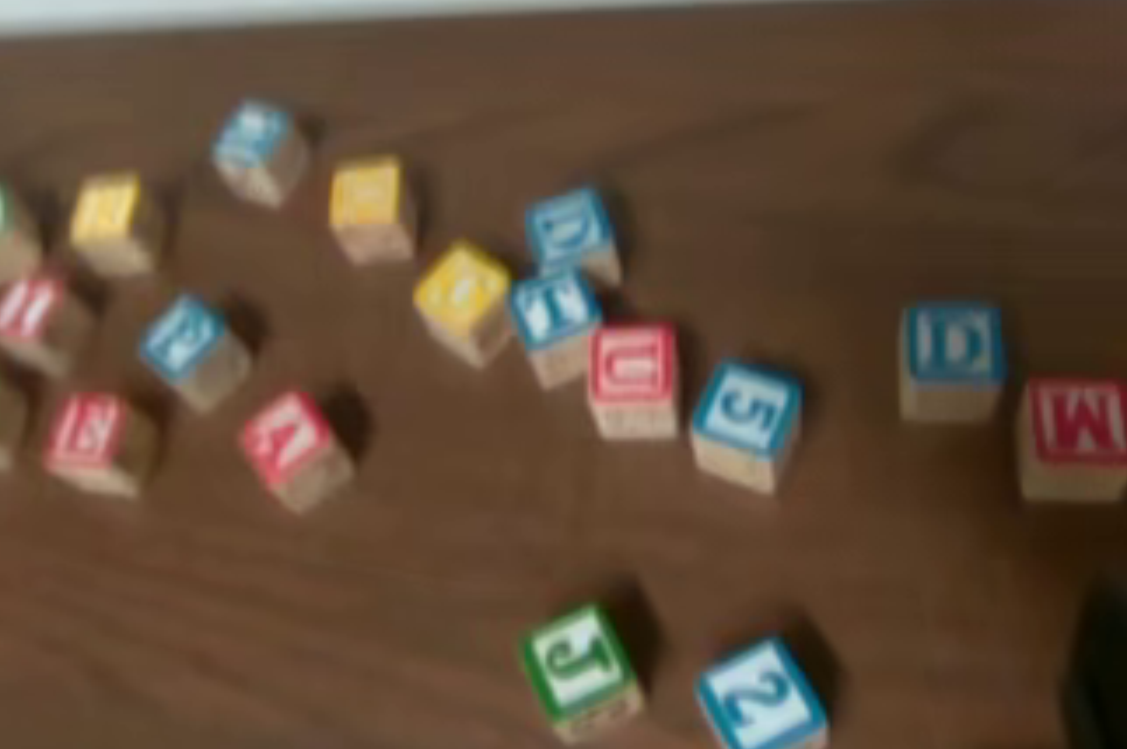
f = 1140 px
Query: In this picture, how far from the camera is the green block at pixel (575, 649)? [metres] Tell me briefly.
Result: The camera is separated from the green block at pixel (575, 649) by 0.364 metres.
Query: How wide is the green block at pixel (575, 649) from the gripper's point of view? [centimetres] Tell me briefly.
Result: The width of the green block at pixel (575, 649) is 3.0 centimetres.
